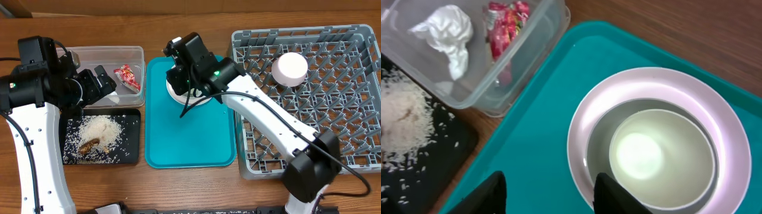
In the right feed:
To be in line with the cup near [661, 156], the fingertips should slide 0.128 m to the right.
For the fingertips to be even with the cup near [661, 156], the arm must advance 0.136 m.
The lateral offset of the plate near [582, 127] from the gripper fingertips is 0.040 m to the right.
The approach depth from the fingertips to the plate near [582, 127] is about 0.164 m.
